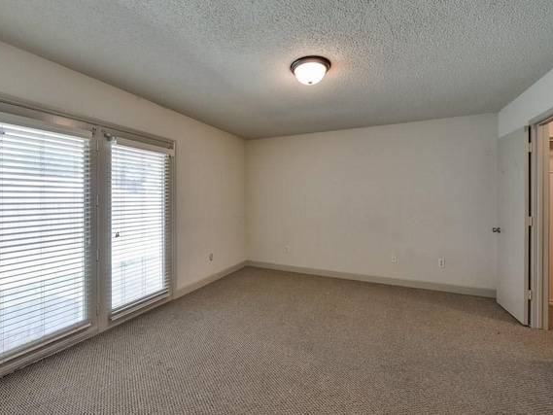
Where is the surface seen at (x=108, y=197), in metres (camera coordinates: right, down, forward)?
(-1.76, -0.10, 2.70)

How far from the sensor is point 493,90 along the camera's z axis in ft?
9.38

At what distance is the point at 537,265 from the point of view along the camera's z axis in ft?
8.96

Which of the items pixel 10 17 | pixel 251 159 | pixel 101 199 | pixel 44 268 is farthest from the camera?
pixel 251 159

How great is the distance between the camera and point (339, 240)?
4.55 m

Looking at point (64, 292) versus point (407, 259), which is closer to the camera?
point (64, 292)

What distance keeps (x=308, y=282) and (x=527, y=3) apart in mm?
3793

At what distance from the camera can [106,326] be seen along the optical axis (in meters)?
2.69

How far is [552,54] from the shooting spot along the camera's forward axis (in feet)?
7.04

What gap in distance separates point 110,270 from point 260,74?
8.34ft

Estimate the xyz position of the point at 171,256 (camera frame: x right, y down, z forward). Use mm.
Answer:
(-1417, 655, 3502)

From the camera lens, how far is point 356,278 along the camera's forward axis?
14.5 feet

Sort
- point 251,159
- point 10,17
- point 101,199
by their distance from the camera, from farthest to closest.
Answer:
point 251,159, point 101,199, point 10,17

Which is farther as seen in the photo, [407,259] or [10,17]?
[407,259]

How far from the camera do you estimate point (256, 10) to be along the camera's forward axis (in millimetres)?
1647

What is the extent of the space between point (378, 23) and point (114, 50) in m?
2.02

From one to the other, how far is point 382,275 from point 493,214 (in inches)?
68.5

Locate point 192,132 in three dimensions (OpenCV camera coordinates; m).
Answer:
(-1.25, -1.12, 3.89)

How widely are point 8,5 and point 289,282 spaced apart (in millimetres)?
4109

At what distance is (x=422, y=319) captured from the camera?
296 cm

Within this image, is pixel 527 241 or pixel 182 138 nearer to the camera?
pixel 527 241

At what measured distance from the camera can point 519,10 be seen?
5.38 feet

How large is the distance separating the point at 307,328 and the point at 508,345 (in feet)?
6.07
